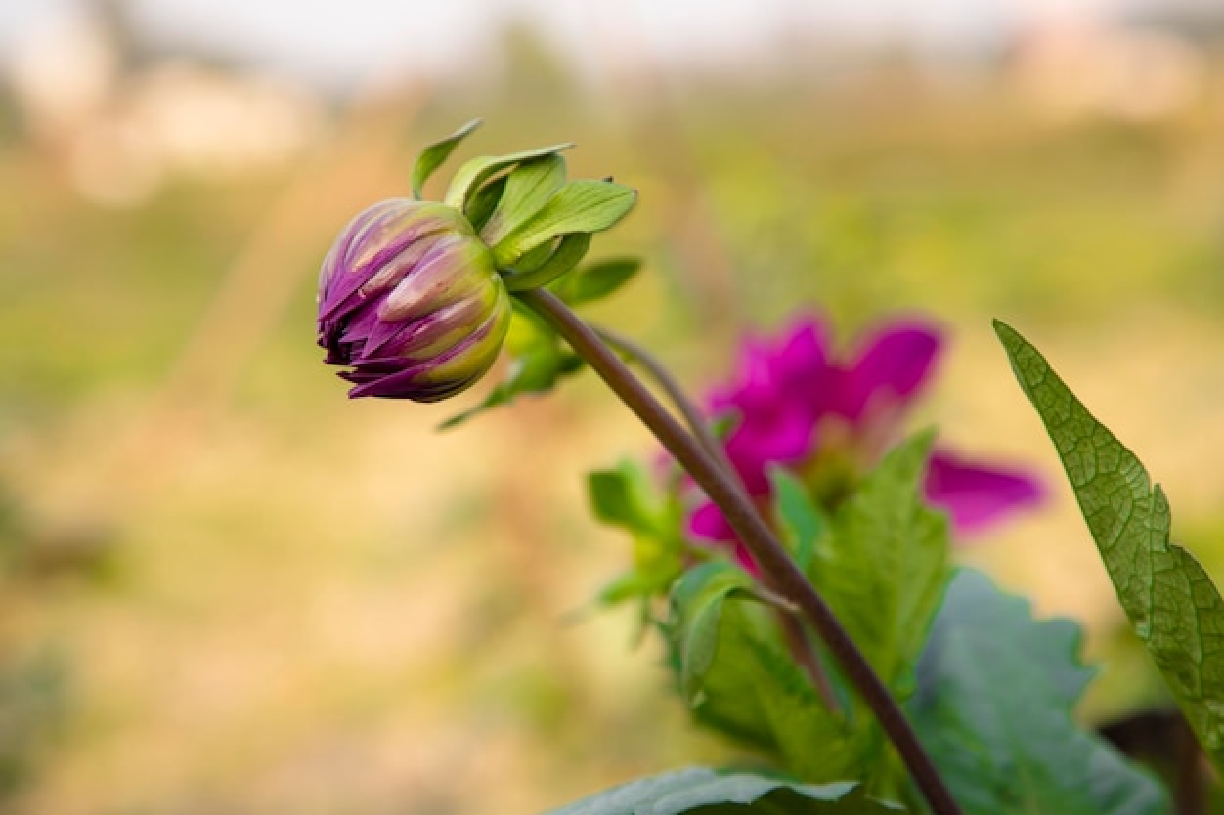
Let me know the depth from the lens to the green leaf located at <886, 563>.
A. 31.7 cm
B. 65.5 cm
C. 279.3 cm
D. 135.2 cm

A

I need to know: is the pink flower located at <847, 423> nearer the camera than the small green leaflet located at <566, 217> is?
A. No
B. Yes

A

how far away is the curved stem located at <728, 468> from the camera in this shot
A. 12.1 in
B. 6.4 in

A

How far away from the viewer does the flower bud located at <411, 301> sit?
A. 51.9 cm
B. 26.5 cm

B

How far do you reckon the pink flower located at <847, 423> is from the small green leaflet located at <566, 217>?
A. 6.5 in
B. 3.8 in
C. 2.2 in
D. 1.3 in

A

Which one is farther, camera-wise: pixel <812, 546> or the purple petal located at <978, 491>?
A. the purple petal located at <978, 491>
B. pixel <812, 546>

A

